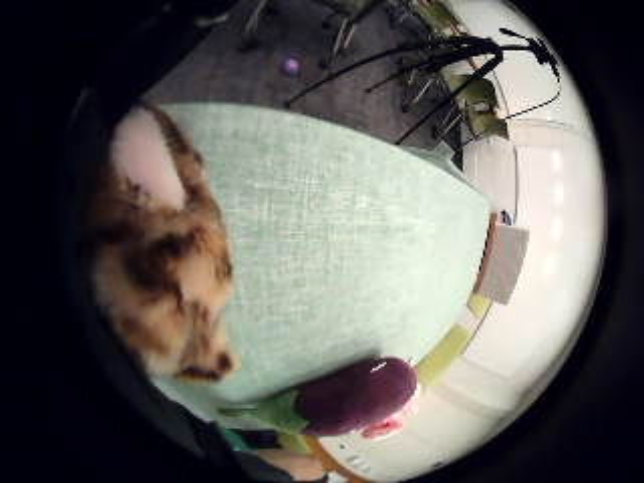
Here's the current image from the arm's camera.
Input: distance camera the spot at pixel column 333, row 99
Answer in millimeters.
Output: The z-distance from the camera to the spot at pixel column 333, row 99 is 689mm.
